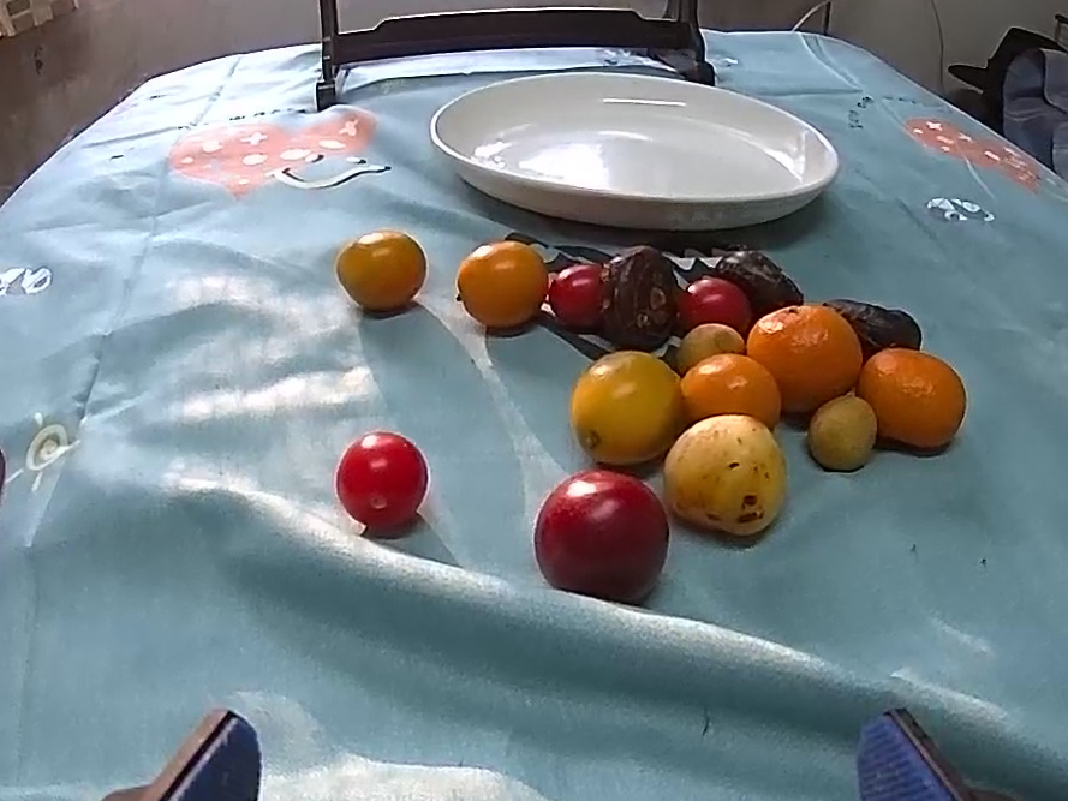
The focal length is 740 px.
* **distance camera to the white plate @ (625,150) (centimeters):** 45.8
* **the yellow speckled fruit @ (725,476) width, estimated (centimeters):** 3.8
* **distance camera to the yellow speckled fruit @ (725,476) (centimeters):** 21.8
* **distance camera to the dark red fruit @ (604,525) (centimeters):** 20.2
